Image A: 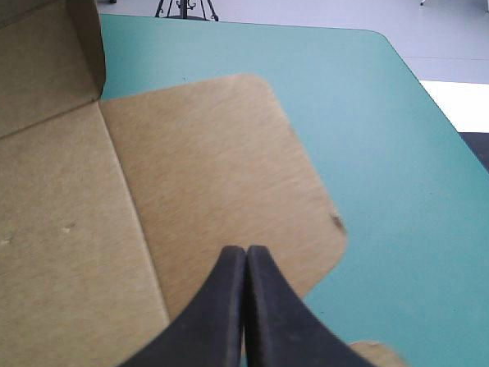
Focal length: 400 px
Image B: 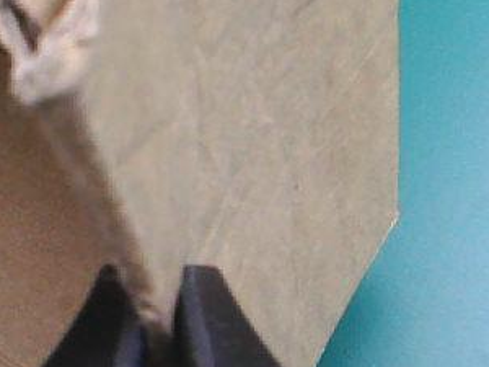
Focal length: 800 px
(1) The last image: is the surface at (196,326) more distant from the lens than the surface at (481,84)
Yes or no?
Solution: no
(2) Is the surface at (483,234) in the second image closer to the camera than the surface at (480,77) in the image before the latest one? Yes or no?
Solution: yes
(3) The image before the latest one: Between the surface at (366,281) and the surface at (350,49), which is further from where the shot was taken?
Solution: the surface at (350,49)
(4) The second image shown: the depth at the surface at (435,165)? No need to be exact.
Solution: 311 mm
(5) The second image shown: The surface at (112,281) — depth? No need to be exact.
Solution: 110 mm
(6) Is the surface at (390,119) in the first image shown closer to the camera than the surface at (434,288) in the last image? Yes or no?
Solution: no
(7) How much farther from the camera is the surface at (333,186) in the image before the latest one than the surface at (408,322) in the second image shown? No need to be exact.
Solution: 122 mm
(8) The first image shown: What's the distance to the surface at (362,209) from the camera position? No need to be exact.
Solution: 393 mm
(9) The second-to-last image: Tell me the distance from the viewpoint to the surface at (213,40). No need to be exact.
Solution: 652 mm
